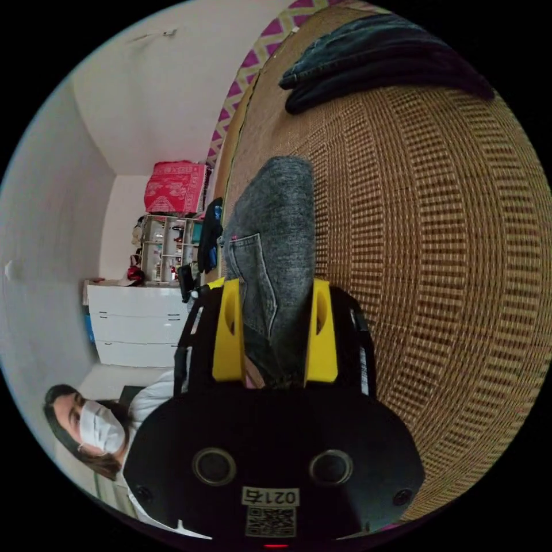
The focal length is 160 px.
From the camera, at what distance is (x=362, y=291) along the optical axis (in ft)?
0.47

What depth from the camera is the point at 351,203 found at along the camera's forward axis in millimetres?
154

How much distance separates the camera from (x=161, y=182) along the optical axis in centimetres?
240.0

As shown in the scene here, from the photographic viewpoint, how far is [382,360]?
118 millimetres

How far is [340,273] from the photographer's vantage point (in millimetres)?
169

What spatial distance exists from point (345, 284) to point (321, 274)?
0.04 m

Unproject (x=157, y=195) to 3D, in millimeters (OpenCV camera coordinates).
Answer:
(-2381, -1675, 2450)

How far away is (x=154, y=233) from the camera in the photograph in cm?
291.0

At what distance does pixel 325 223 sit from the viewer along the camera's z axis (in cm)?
18.8

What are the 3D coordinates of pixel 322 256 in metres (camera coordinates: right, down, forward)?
(0.054, -0.029, 0.192)

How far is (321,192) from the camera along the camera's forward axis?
194 mm

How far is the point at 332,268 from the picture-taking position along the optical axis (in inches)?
6.99

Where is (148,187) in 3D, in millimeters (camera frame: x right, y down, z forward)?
(-2606, -1876, 2336)
